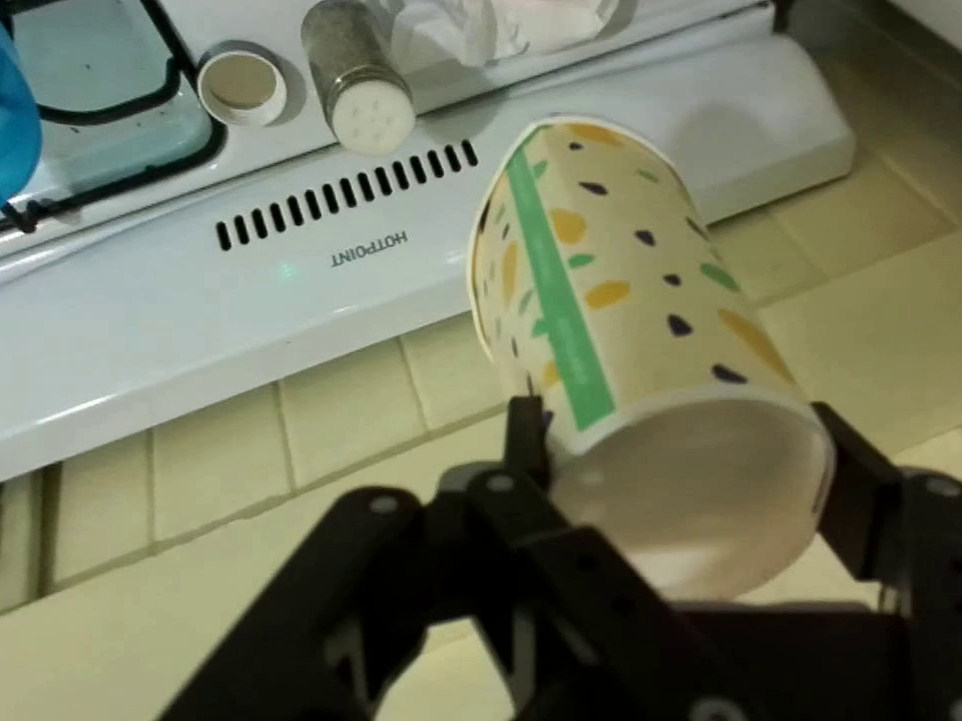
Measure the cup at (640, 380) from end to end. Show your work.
True span ≈ 12.9 cm
Edges: (509, 152), (758, 584)
Span in the image = √((758 - 509)² + (584 - 152)²) = 499 px
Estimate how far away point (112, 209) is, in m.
0.431
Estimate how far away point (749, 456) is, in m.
0.145
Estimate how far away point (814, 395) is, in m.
0.386
